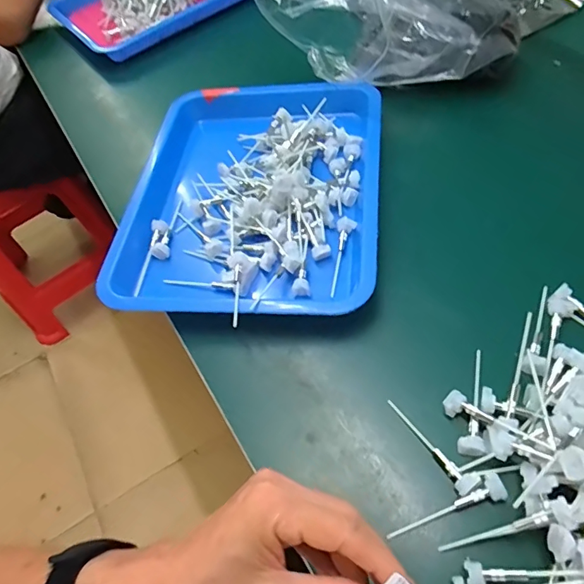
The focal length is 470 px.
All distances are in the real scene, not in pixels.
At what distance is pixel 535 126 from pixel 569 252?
0.549ft

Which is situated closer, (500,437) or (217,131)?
(500,437)

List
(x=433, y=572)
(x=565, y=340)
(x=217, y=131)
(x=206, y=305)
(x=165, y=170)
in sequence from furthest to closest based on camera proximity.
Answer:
(x=217, y=131) > (x=165, y=170) > (x=206, y=305) > (x=565, y=340) > (x=433, y=572)

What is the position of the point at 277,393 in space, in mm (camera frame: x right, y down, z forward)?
(-12, 85, 393)

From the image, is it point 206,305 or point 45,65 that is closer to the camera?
point 206,305

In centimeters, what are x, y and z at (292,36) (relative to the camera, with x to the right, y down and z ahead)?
(0.0, -33.0, 61.1)

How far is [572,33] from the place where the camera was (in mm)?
605

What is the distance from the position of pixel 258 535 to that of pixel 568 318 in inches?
12.20

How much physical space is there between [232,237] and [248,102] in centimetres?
23.4

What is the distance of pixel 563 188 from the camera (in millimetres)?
570

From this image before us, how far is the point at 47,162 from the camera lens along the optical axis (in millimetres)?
1045

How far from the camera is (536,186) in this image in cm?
58.0

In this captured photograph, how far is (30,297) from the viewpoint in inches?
51.91

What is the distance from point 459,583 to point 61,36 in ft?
3.211

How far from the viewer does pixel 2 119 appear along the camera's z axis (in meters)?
0.966

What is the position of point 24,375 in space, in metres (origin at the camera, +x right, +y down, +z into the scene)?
(-0.787, 0.247, 1.392)

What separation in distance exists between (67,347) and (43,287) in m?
0.207

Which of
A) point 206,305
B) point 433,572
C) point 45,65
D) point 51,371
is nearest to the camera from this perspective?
point 433,572

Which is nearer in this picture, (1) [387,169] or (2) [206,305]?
(2) [206,305]

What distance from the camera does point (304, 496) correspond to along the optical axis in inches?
9.42

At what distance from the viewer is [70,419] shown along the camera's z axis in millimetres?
1414

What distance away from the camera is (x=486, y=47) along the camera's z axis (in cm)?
54.2

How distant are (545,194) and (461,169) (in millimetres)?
104
